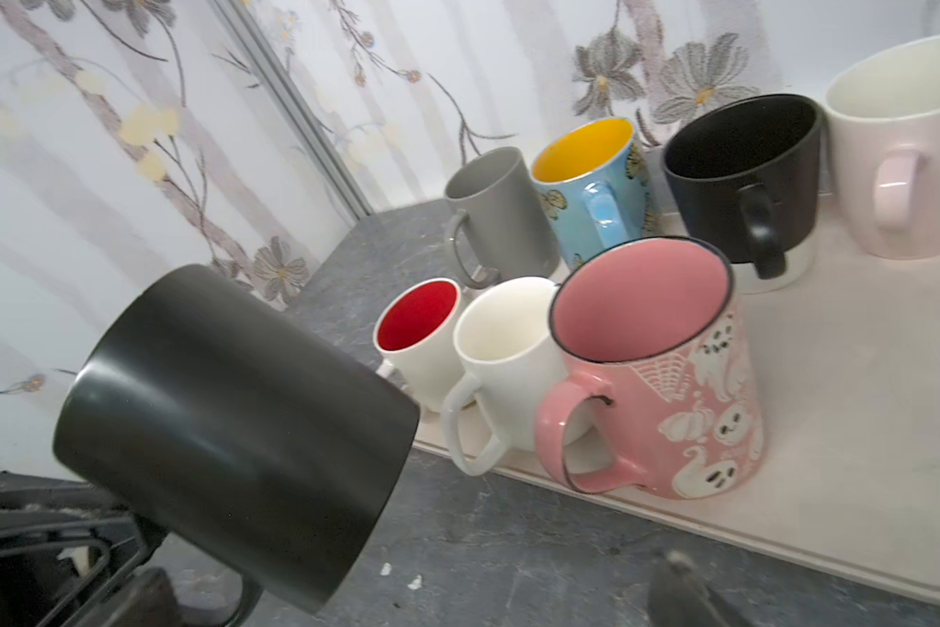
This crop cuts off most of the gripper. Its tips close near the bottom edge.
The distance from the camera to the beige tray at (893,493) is 0.229 metres.
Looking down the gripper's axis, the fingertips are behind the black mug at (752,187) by 0.224 metres.
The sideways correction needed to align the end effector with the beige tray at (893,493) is 0.233 metres right.
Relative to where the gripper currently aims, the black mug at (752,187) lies 0.206 metres right and 0.027 metres up.
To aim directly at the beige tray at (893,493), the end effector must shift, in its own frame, down.
